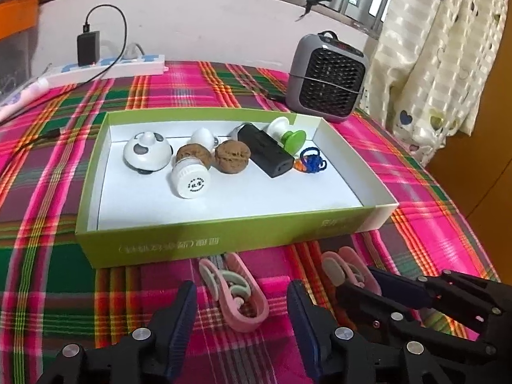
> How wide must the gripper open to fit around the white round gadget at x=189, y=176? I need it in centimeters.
2.7
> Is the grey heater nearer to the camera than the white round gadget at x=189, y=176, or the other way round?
white round gadget
